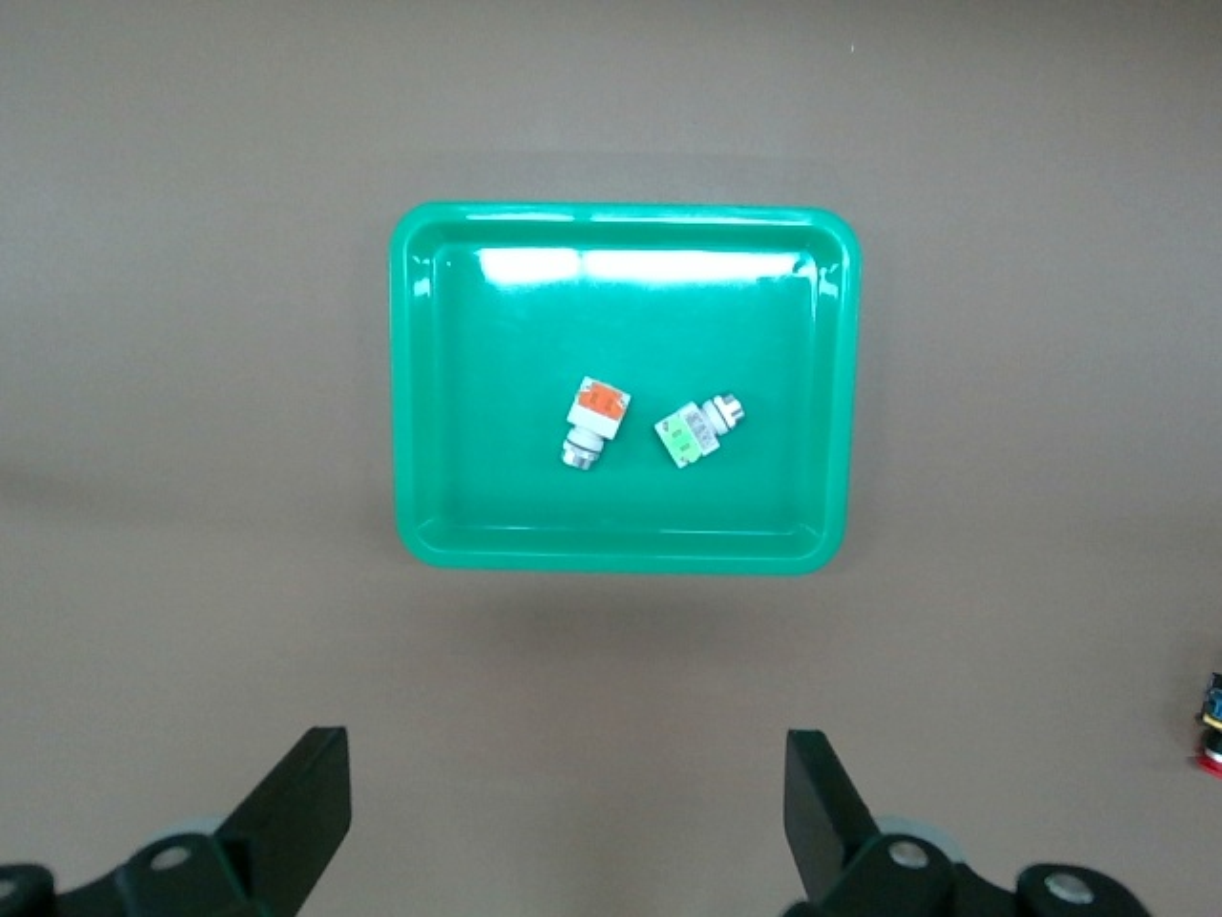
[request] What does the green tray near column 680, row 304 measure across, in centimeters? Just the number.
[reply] 33.2
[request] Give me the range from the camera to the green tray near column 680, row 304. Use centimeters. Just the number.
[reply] 54.9
